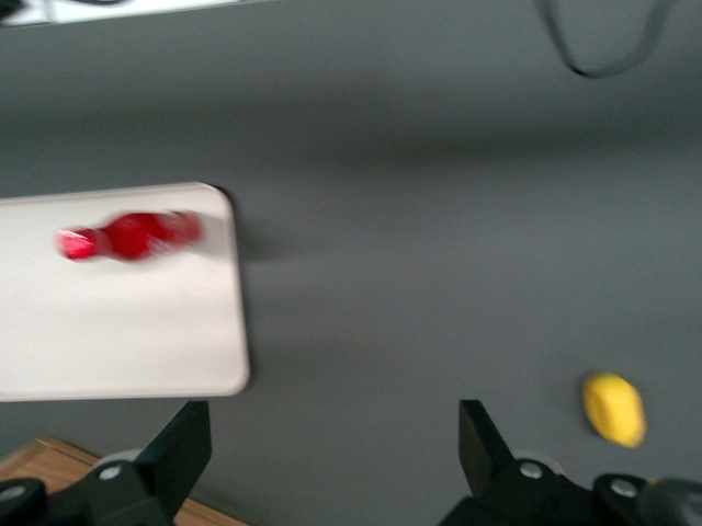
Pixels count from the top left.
1. For the point at (224, 113) and the bottle @ (132, 237), whose distance to the camera is larger? Tell me briefly.
The point at (224, 113) is the more distant one.
2. Nearer to camera: the point at (547, 504), or the point at (270, 191)? Tell me briefly.
The point at (547, 504) sits closer.
3. Tell me the distance from the camera to the point at (333, 353). Give it in cm. Tell me briefly.
Depth: 52.2cm.
4. depth from camera for the tray @ (120, 329)
Give it in cm. Tell me briefly.
Roughly 53.1cm from the viewpoint.
